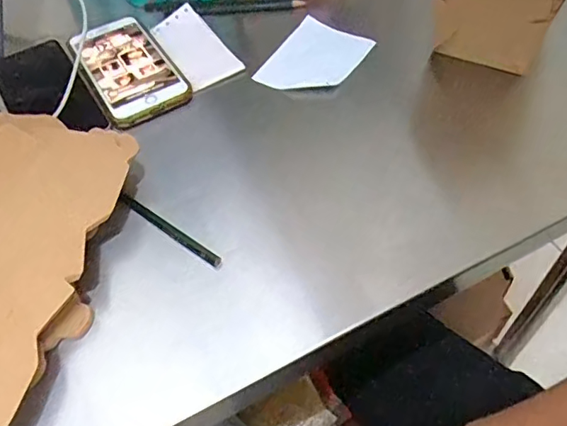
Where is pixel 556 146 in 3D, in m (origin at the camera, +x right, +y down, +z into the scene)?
(0.291, -0.071, 0.560)

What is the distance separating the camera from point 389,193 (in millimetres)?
672

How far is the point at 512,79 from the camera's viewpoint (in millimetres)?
508

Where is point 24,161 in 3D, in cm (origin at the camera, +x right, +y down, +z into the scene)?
(-20.7, -4.1, 41.0)

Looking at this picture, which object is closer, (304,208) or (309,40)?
(309,40)

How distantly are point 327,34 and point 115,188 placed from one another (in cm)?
28.8

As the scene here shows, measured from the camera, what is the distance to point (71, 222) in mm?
382

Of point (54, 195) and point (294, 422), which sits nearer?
point (54, 195)

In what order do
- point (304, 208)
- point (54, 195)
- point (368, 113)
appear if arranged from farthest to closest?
1. point (304, 208)
2. point (368, 113)
3. point (54, 195)

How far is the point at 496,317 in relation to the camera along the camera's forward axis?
0.911 m

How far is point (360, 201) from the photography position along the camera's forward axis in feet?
2.259

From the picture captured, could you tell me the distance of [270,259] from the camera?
29.28 inches

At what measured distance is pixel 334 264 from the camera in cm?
73.6

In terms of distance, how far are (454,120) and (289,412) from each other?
0.378 meters

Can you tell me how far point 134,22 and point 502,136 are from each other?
42.3cm

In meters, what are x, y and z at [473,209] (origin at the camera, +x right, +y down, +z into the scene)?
(0.236, -0.004, 0.651)

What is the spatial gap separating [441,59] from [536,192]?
0.205 meters

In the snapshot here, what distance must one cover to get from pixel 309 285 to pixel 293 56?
0.337m

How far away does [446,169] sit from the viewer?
24.83 inches

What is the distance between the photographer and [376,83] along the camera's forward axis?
2.041ft

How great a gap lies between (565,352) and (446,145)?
0.680m

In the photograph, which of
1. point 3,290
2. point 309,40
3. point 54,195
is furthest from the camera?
point 309,40

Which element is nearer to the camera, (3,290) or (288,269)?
(3,290)
